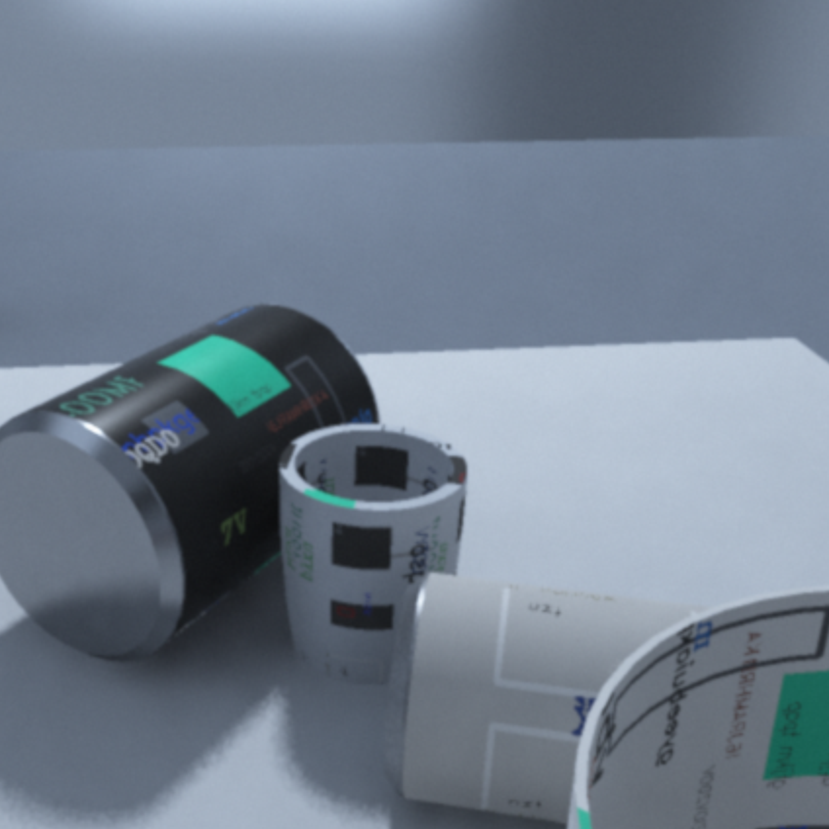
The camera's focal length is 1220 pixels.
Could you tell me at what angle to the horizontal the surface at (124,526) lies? about 90°
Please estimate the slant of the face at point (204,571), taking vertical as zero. about 3°
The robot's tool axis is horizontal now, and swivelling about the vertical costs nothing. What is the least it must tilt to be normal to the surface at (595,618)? about 85°
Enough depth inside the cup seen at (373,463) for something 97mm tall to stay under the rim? no
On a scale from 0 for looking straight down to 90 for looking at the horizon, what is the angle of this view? about 65°
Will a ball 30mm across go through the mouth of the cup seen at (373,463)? yes
